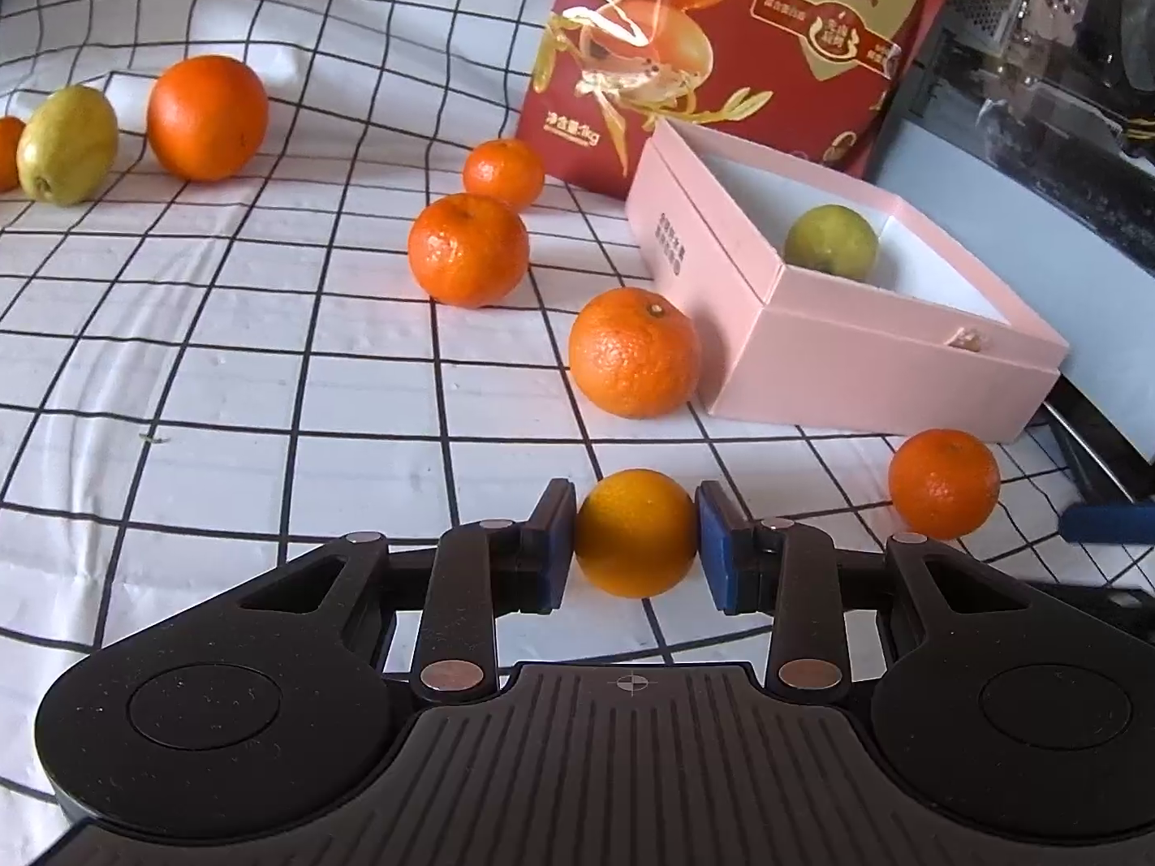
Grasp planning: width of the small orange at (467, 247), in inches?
2 inches
